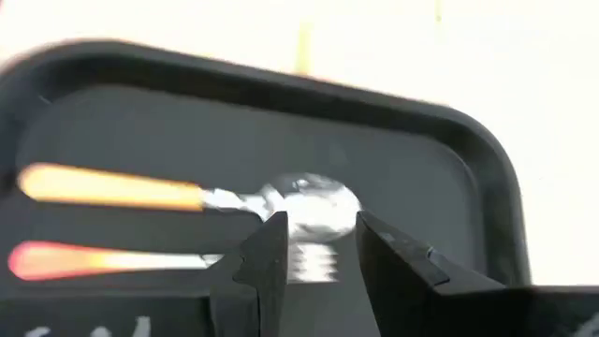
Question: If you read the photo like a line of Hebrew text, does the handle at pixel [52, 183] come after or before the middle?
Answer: after

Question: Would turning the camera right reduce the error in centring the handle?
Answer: no

